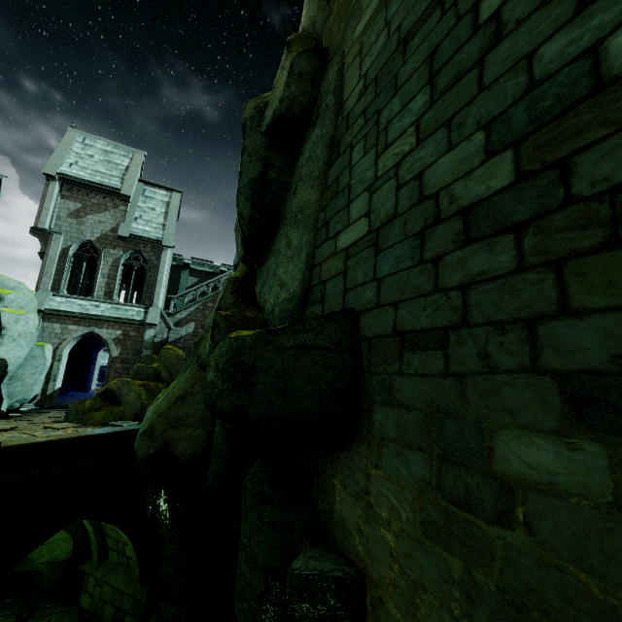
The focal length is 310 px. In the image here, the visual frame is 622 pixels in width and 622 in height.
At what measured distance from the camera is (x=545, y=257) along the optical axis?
2623mm

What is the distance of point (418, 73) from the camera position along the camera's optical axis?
4.59 m

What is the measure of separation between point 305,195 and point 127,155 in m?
26.7

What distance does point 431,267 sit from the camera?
148 inches

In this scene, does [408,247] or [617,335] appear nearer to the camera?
[617,335]

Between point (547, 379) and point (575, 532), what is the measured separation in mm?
1044

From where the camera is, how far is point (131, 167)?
2581cm

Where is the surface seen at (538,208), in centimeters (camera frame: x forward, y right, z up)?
(273, 200, 90)

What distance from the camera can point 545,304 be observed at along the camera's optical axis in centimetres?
257

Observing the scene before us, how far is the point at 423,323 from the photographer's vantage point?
3750mm

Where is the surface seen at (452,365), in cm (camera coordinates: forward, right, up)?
(329, 149, -58)

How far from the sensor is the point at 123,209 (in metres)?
24.4

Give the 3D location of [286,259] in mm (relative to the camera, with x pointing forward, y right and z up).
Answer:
(7781, -620, 1277)

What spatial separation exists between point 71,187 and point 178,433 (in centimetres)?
2282

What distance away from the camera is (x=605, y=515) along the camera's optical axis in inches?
80.6

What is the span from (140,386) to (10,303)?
824 centimetres

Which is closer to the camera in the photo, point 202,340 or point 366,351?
point 366,351

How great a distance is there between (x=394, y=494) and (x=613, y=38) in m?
4.73

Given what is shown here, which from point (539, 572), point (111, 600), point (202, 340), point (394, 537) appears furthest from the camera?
point (111, 600)

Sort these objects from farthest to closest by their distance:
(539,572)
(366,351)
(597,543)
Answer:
(366,351) → (539,572) → (597,543)

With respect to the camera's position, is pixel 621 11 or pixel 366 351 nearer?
pixel 621 11

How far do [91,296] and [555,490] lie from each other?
88.5 ft

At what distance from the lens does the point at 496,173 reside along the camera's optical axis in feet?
10.4
